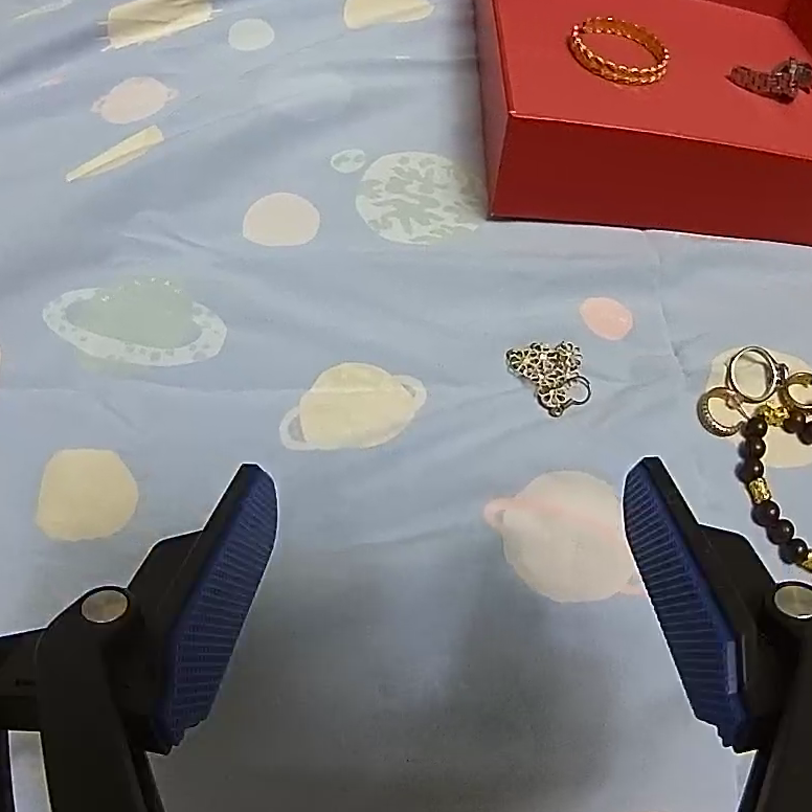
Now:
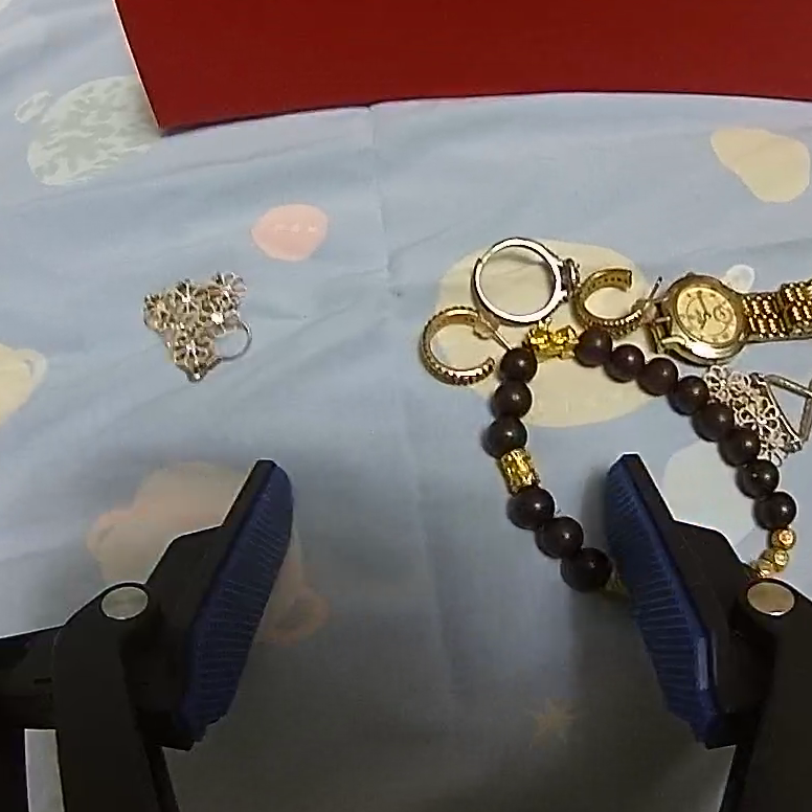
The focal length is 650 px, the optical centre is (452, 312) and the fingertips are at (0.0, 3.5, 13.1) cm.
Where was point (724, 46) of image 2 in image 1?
out of view
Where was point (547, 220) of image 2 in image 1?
[765, 333]
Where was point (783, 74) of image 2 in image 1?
out of view
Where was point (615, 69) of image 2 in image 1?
[804, 231]
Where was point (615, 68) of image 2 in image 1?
[804, 231]
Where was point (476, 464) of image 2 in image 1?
[732, 486]
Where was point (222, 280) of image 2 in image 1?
[566, 347]
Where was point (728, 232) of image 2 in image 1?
out of view
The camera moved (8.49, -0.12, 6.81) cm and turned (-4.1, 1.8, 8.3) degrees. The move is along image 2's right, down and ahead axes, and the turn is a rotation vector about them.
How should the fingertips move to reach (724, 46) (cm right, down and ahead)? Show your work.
Match in image 1: out of view, so can't triangulate
Estimated depth ~ 17.1 cm
Right of the camera ~ 8.2 cm
Down from the camera ~ -8.0 cm
Offset = (right, down, depth) - fingertips = (8.2, -8.0, 17.1) - (0.0, 3.5, 13.1) = (8.2, -11.5, 4.0) cm
Between the fingers? no
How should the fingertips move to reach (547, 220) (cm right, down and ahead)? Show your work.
Match in image 1: (765, 333)
Lens distortion: too large to triangulate
Estimated depth ~ 15.7 cm
Right of the camera = (x - centre x) * depth / focal length = (547 - 452) * 15.7 / 650 = 2.3 cm
Down from the camera = (y - centre y) * depth / focal length = (220 - 312) * 15.7 / 650 = -2.2 cm
Offset = (right, down, depth) - fingertips = (2.3, -2.2, 15.7) - (0.0, 3.5, 13.1) = (2.3, -5.7, 2.6) cm
Between the fingers? no
